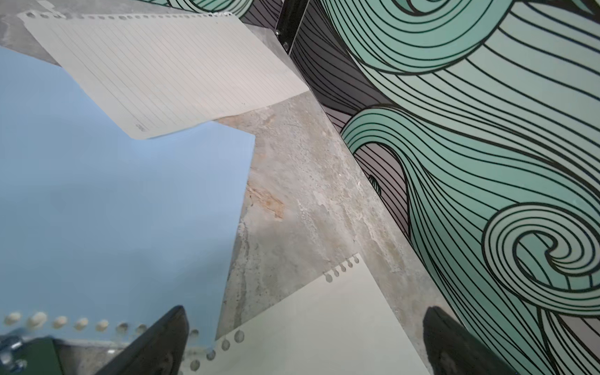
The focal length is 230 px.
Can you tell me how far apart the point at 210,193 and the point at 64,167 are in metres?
0.10

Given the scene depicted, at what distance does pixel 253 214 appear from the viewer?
22.0cm

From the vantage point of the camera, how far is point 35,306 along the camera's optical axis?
129 mm

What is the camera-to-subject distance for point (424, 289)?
25.8 centimetres

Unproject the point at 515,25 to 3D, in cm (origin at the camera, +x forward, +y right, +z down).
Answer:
(22.8, 21.1, -14.8)

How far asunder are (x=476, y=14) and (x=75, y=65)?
1.330ft

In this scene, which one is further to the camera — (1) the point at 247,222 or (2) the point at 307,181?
(2) the point at 307,181

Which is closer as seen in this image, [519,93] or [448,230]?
[519,93]

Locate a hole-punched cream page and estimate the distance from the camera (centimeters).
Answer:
(305, 365), 17.2 centimeters

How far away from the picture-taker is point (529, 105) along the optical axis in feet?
0.76

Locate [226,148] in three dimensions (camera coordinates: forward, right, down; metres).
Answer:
(0.245, -0.076, -0.038)

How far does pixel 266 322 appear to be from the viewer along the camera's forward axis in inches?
6.94

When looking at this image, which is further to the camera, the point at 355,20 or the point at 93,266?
the point at 355,20

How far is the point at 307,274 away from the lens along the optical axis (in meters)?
0.21

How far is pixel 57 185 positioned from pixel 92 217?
0.03 metres

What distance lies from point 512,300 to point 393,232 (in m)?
0.15

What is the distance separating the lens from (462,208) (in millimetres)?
291

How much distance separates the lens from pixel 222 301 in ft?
0.56
